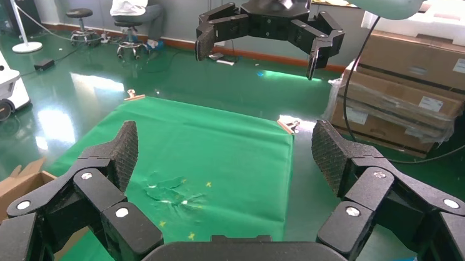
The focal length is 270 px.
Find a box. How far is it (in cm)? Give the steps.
Position in the image: (425, 64)
Opposite edges: (414, 87), (426, 39)
Span in pixels = sqrt((426 - 414)^2 + (87 - 39)^2) = 49 px
Real span ≈ 26.6 cm
Distance = focal length * real span / span in pixels = 270 * 26.6 / 49 = 146.6 cm
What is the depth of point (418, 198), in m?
0.10
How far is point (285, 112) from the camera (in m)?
2.21
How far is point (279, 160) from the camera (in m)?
0.70
